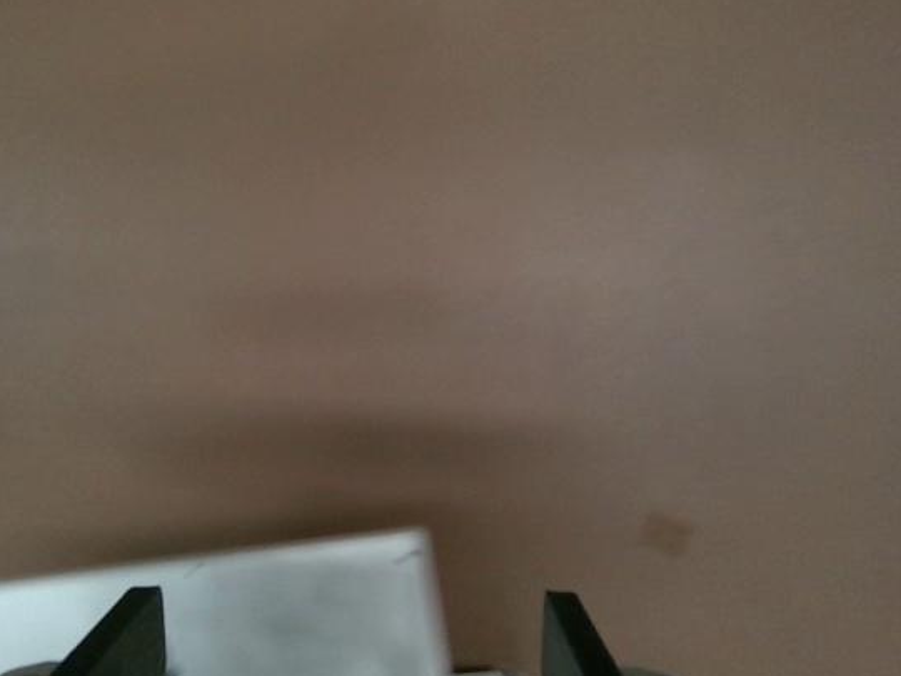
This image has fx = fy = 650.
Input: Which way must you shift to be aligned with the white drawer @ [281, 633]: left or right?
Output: Left
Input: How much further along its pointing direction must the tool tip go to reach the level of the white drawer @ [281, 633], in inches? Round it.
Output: Around 4 in
